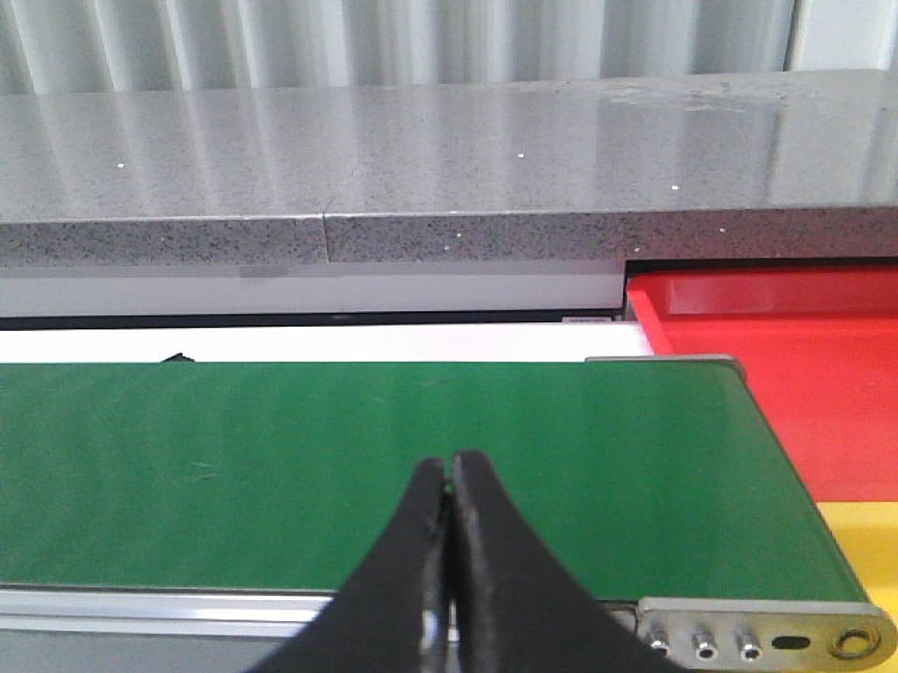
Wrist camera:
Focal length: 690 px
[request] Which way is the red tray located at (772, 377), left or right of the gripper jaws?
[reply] Easy: right.
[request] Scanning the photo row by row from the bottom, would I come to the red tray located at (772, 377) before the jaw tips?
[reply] No.
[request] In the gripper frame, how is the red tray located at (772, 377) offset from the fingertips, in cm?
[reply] Move the gripper 21.3 centimetres right, 12.8 centimetres down and 32.5 centimetres forward.
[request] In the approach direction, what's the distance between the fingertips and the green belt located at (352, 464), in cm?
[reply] 15.3 centimetres or so.
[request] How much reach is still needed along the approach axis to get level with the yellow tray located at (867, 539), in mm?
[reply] 154 millimetres forward.
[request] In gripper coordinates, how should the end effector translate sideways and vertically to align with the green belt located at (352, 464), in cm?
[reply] Move 4.3 centimetres left and 8.9 centimetres down.
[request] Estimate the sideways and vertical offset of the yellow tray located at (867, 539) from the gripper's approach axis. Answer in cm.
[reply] Shift 18.0 centimetres right and 12.5 centimetres down.
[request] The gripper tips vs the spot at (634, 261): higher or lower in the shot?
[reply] In the shot, the gripper tips appear lower than the spot at (634, 261).
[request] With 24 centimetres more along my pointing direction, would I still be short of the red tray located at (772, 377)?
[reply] yes
